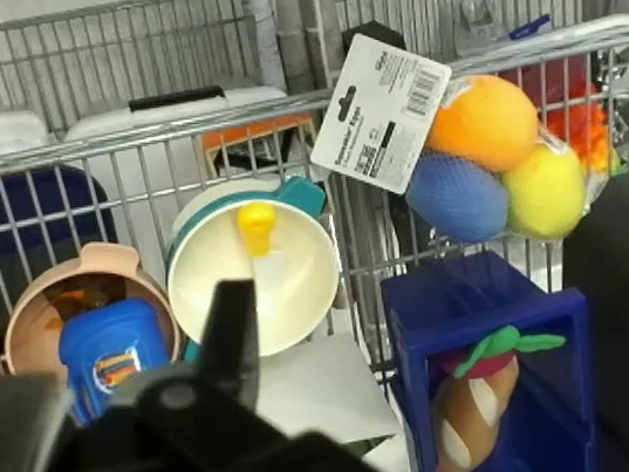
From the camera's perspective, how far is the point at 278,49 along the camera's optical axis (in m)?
1.174

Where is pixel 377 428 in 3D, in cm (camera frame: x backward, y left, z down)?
(-60.0, -4.4, 13.4)

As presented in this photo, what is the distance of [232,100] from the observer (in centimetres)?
104.0

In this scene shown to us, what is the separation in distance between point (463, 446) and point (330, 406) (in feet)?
0.394

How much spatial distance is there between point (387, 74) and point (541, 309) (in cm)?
20.1

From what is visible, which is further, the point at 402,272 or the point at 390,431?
the point at 402,272

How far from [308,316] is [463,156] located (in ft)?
0.545

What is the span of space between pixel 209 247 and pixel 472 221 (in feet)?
0.642

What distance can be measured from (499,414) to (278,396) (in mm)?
175

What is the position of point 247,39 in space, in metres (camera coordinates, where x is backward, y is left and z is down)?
(-1.224, 0.095, -0.281)

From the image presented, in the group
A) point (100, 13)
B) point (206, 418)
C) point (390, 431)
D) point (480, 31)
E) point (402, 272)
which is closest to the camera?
point (206, 418)

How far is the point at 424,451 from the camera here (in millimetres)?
623

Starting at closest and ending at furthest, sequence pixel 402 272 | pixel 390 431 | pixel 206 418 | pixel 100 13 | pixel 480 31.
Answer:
pixel 206 418, pixel 390 431, pixel 402 272, pixel 100 13, pixel 480 31

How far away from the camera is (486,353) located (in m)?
0.592

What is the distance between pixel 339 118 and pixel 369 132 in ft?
0.082

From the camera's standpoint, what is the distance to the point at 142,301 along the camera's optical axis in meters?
0.622

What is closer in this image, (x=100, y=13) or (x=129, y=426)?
(x=129, y=426)

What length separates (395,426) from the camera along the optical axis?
0.597m

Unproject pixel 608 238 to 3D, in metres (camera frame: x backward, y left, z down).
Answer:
(-0.671, -0.232, 0.002)

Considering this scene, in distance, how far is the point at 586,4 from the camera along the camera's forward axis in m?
1.337

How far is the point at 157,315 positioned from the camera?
0.624m

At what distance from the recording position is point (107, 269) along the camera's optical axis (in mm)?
593
